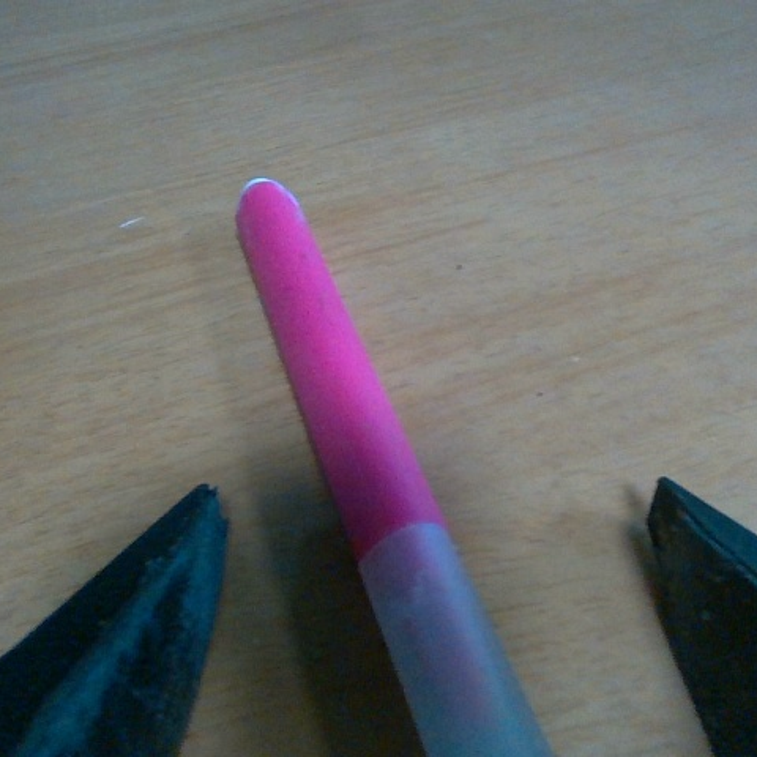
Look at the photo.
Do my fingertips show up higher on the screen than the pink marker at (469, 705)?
Yes.
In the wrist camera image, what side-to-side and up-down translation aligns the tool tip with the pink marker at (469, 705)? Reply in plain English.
Getting the TCP in line with the pink marker takes 0.4 centimetres to the right and 0.4 centimetres down.
